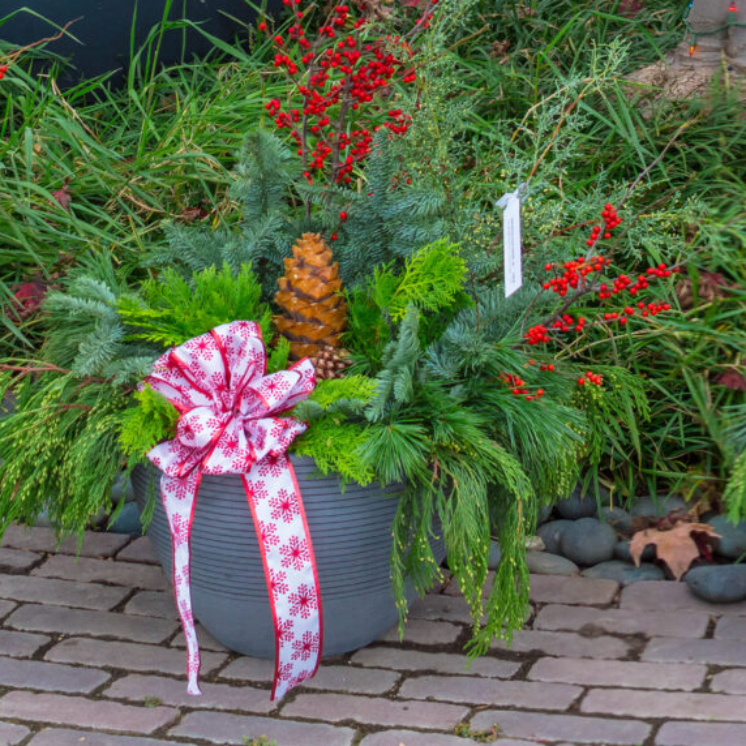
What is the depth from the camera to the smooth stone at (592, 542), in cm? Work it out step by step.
Edge pixels: (560, 542), (617, 542)
True size across the line of sight ≈ 14.1 cm
Apparent size = 617 − 560 = 57 px
Focal length ≈ 1340 px
Distance = focal length × true size / apparent size = 1340 × 14.1 / 57 = 331.5 cm
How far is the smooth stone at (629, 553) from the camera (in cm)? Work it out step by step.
Edge pixels: (613, 551), (655, 551)
True size across the line of sight ≈ 10.1 cm
Apparent size = 655 − 613 = 42 px
Distance = focal length × true size / apparent size = 1340 × 10.1 / 42 = 322.2 cm
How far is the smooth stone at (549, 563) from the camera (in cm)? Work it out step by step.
Edge pixels: (526, 563), (578, 567)
True size across the line of sight ≈ 12.6 cm
Apparent size = √((578 − 526)² + (567 − 563)²) = 52 px
Distance = focal length × true size / apparent size = 1340 × 12.6 / 52 = 324.7 cm
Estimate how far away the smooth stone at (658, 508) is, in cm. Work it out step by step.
Edge pixels: (630, 507), (687, 507)
True size across the line of sight ≈ 14.4 cm
Apparent size = 687 − 630 = 57 px
Distance = focal length × true size / apparent size = 1340 × 14.4 / 57 = 338.5 cm
